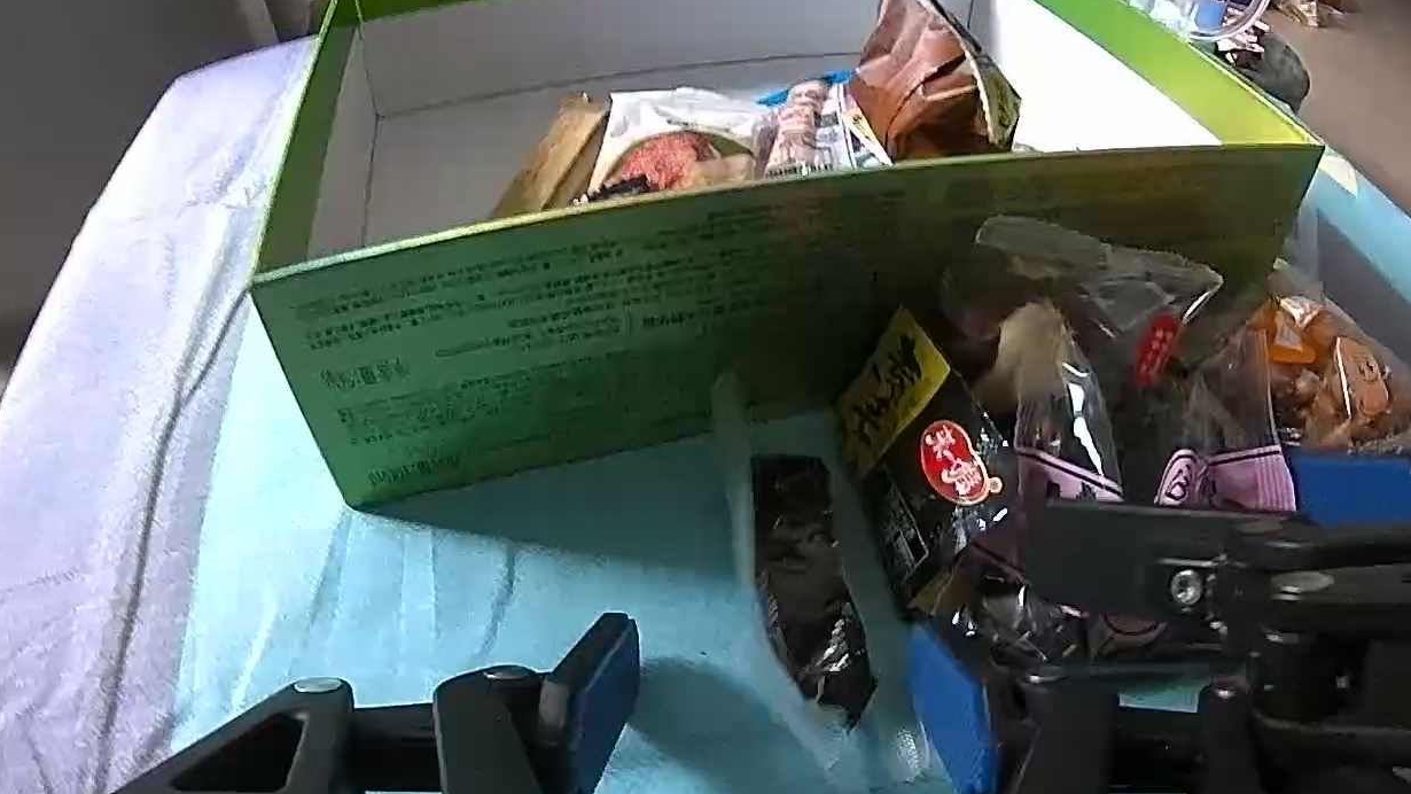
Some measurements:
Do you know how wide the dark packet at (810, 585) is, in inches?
0.7
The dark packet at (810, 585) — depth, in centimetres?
16.5
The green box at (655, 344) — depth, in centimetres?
17.9
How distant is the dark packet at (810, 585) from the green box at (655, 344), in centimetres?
5.9
